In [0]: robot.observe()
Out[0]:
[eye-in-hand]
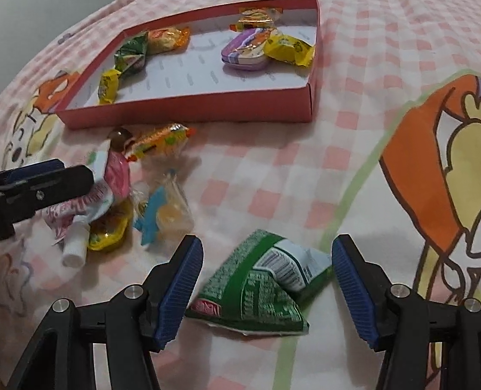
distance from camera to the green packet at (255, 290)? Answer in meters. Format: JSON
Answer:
{"estimate_m": 0.105}
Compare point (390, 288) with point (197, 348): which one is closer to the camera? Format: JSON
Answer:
{"estimate": "point (390, 288)"}
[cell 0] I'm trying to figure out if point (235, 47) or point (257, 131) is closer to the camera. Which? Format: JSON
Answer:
{"estimate": "point (257, 131)"}
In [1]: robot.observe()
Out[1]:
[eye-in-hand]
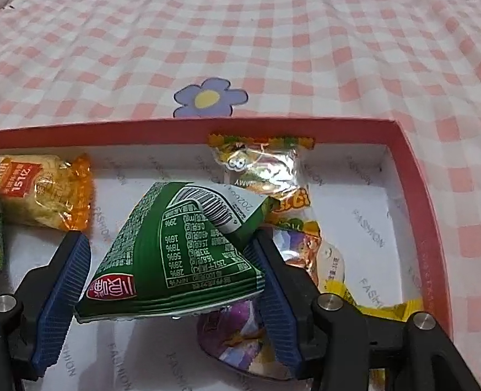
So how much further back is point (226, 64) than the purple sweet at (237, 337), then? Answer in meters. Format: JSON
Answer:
{"estimate_m": 0.135}
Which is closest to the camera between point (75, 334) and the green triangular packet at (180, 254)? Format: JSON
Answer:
{"estimate": "green triangular packet at (180, 254)"}
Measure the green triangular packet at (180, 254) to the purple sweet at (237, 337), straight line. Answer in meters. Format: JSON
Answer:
{"estimate_m": 0.046}
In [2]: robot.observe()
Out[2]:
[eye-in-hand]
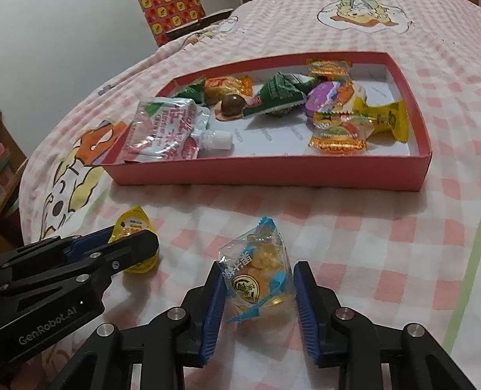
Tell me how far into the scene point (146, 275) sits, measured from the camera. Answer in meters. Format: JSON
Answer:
{"estimate_m": 0.156}
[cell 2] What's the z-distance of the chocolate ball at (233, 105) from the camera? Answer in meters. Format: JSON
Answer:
{"estimate_m": 0.234}
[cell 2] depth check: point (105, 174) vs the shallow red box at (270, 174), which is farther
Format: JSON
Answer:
{"estimate": "point (105, 174)"}
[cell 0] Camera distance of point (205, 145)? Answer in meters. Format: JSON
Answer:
{"estimate_m": 0.192}
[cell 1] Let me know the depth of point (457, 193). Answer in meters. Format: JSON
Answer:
{"estimate_m": 0.159}
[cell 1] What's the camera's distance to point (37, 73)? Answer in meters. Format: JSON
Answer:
{"estimate_m": 0.264}
